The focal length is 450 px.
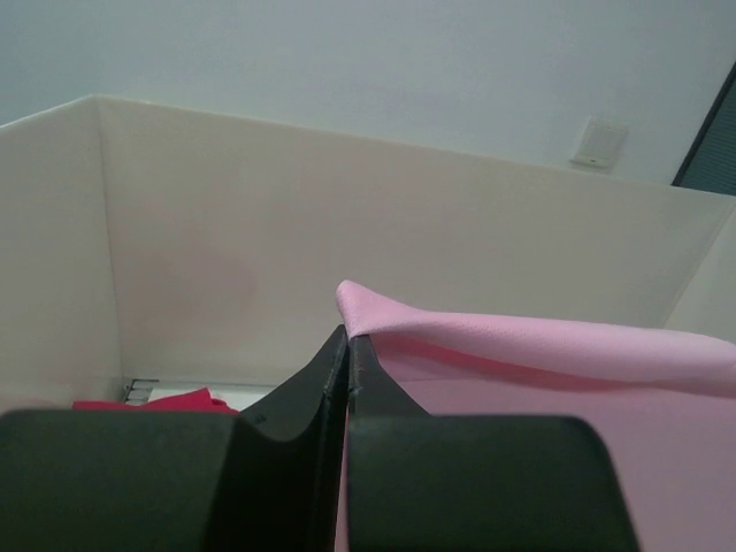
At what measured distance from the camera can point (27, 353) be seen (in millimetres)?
520

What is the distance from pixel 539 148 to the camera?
87.2 cm

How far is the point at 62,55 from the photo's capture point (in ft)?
2.22

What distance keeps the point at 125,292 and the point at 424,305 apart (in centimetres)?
55.8

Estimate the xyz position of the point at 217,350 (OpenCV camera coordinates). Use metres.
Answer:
(-0.299, 0.139, 0.897)

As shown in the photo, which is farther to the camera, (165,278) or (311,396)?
(165,278)

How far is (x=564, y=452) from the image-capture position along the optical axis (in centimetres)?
3.2

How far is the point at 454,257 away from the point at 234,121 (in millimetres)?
453

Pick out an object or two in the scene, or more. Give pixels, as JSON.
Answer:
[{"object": "magenta folded shirt", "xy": [162, 400]}, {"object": "pink cloth", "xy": [518, 346]}]

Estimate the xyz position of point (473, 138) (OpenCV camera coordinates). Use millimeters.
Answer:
(197, -265, 842)

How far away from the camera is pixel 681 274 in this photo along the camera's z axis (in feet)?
3.20

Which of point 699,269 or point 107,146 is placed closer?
point 107,146

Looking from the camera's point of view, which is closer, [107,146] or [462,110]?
[107,146]

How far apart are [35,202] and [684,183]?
1143 millimetres

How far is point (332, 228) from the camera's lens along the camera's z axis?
2.601 ft

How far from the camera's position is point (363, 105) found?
30.75 inches

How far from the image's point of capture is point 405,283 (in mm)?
875

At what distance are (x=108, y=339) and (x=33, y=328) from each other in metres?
0.27
